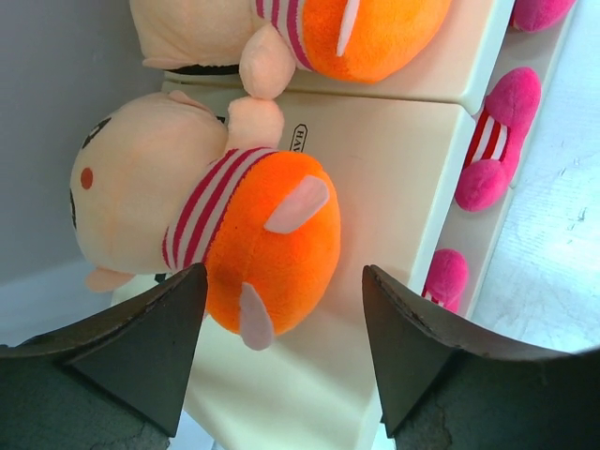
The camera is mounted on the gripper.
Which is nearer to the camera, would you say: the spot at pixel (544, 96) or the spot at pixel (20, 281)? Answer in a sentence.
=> In the comparison between the spot at pixel (544, 96) and the spot at pixel (20, 281), the closer to the camera is the spot at pixel (20, 281).
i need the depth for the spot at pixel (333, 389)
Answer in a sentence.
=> The spot at pixel (333, 389) lies at roughly 7.6 inches from the camera.
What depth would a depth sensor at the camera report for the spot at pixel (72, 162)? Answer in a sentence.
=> Relative to the camera, the spot at pixel (72, 162) sits at a depth of 11.0 inches.
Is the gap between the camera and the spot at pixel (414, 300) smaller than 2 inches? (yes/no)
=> no
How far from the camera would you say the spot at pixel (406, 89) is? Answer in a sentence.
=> The spot at pixel (406, 89) has a depth from the camera of 7.7 inches.
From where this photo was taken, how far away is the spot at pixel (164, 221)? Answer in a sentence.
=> In camera coordinates, the spot at pixel (164, 221) has a depth of 7.8 inches.
